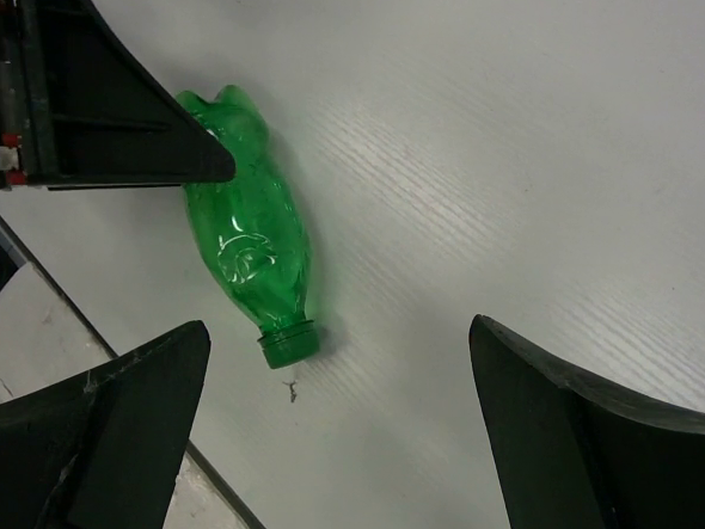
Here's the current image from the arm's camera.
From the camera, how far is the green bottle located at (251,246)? 25.5 cm
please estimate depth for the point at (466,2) 27.7 cm
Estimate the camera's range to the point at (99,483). 8.6 cm
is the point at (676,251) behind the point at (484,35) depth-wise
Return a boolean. False
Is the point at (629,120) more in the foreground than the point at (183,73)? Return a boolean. True
